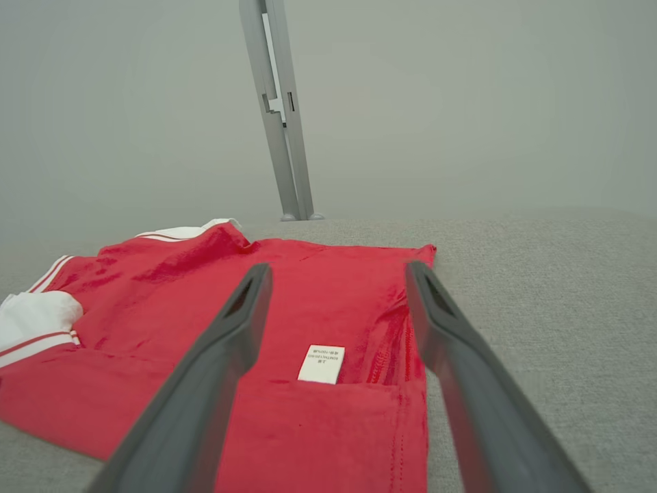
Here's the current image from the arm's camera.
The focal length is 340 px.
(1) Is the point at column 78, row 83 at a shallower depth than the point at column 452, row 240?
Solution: nope
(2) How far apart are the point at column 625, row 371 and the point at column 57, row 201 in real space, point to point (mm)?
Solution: ~1117 millimeters
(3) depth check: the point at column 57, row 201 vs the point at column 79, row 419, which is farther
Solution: the point at column 57, row 201
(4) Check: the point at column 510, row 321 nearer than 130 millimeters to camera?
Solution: nope
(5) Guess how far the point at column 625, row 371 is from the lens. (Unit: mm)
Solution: ~218 millimeters
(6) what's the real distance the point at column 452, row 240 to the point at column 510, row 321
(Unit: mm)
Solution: ~132 millimeters
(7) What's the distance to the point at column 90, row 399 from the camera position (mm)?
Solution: ~232 millimeters
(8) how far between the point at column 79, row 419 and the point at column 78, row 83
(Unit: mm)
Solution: ~755 millimeters
